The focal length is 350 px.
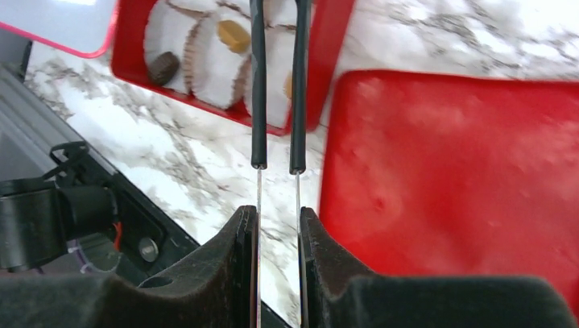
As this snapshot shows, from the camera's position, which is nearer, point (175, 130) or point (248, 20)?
point (248, 20)

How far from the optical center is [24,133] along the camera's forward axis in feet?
1.70

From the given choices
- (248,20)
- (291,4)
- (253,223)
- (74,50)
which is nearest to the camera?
(253,223)

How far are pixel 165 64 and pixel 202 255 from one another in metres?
0.31

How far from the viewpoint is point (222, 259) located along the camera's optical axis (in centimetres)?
8.7

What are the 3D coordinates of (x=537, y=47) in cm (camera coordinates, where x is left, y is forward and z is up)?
(-17.0, 23.7, 8.0)

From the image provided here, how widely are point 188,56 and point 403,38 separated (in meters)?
0.20

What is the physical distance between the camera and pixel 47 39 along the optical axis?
37.0 cm

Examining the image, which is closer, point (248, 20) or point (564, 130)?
point (564, 130)

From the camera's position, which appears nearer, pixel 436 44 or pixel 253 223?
pixel 253 223

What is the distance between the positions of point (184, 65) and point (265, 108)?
0.24m

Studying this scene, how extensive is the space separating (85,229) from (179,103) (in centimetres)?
18.0

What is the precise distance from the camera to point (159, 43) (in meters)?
0.37

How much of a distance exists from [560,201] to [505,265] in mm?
59

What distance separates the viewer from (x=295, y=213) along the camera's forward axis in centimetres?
33.4

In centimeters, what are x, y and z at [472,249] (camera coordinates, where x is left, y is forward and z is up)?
(-14.1, 26.6, -6.6)

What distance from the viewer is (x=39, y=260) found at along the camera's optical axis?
332mm

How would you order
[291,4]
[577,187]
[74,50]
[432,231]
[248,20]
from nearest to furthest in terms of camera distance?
[577,187] → [432,231] → [291,4] → [248,20] → [74,50]

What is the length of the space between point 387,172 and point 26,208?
0.33 m

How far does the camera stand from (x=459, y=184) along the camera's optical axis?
0.27 meters

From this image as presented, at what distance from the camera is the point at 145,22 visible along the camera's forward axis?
349 millimetres

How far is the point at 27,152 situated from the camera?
522 mm

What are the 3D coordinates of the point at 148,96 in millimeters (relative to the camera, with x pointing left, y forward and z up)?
(161, 401, 77)
